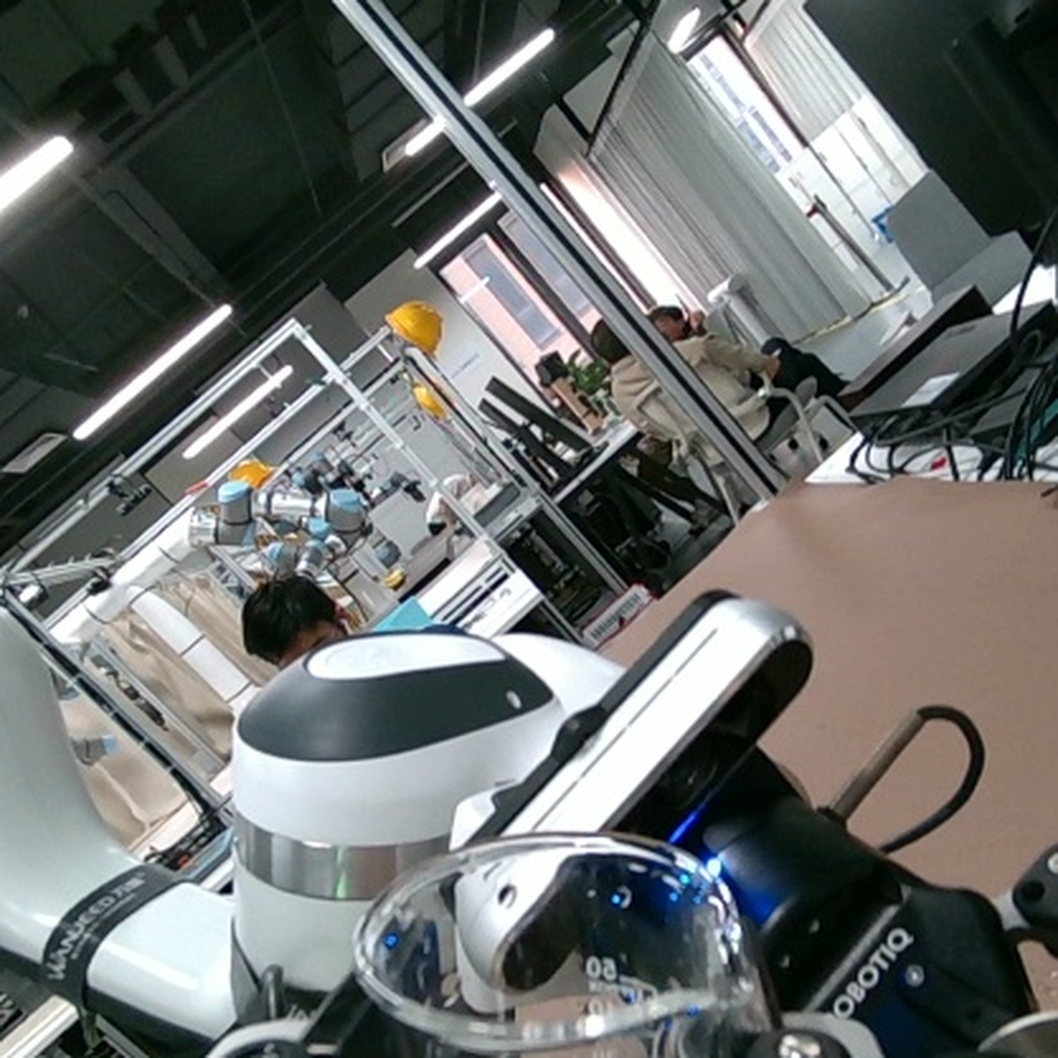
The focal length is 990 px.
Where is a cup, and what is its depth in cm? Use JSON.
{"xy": [567, 985], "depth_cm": 15.0}
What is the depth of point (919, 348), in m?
1.333
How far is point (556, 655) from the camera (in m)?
0.356
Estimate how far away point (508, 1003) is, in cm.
14.7
